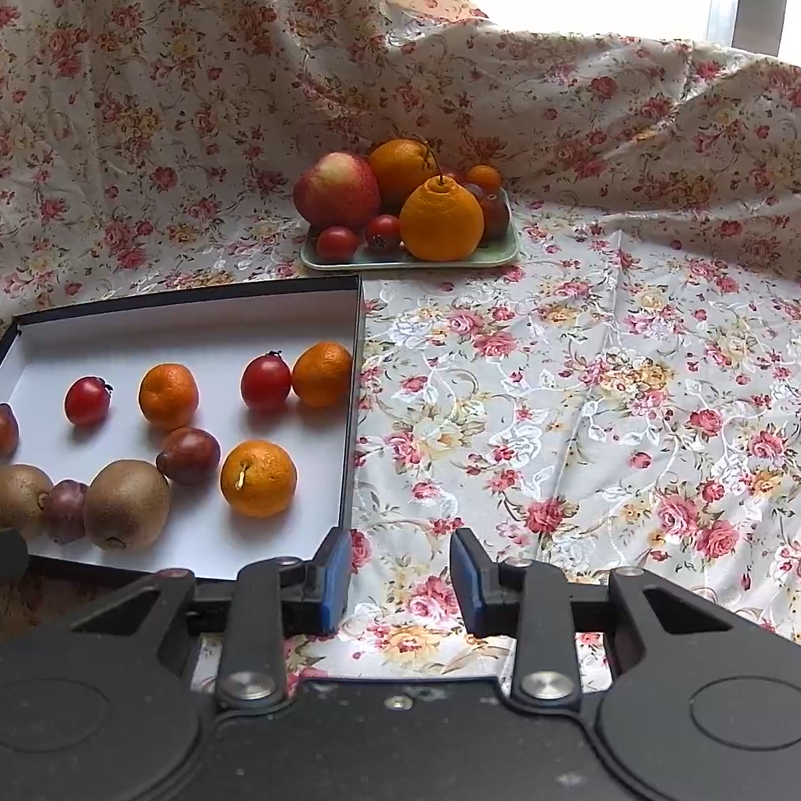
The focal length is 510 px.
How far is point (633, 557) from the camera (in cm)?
24.2
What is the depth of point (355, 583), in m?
0.248
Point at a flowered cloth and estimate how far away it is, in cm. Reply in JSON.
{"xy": [661, 411], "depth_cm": 29.7}
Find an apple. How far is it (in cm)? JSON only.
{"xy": [337, 190], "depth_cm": 38.5}
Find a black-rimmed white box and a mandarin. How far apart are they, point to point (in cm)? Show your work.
Black-rimmed white box: pixel (351, 404), depth ≈ 26.6 cm
Mandarin: pixel (258, 479), depth ≈ 25.0 cm
Difference in the image plane ≈ 6.0 cm
Depth difference = 26.6 - 25.0 = 1.6 cm
Total distance = sqrt(difference in the image plane^2 + depth difference^2) = sqrt(6.0^2 + 1.6^2) = 6.2 cm
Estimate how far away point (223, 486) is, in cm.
25.5
